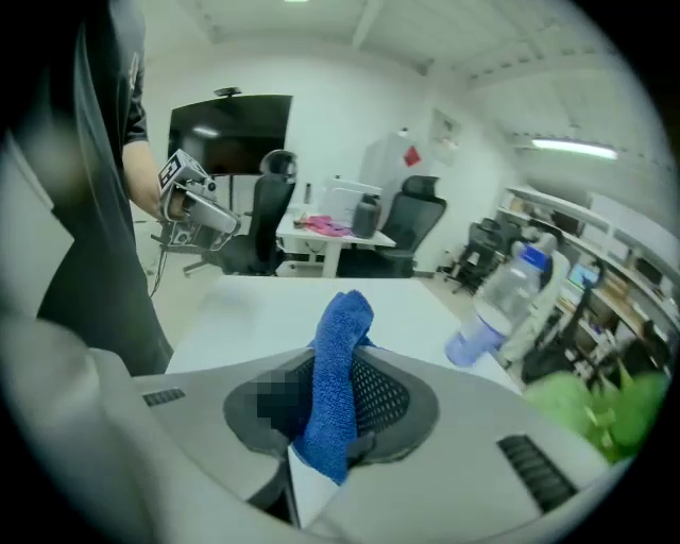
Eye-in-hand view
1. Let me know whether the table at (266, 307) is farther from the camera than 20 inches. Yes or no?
no
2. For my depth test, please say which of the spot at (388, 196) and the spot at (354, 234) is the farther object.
the spot at (388, 196)
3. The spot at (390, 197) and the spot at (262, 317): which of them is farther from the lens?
the spot at (390, 197)
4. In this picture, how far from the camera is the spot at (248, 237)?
34.8 inches
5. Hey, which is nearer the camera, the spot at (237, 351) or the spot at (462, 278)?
the spot at (237, 351)
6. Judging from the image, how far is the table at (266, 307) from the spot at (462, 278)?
112.3 inches
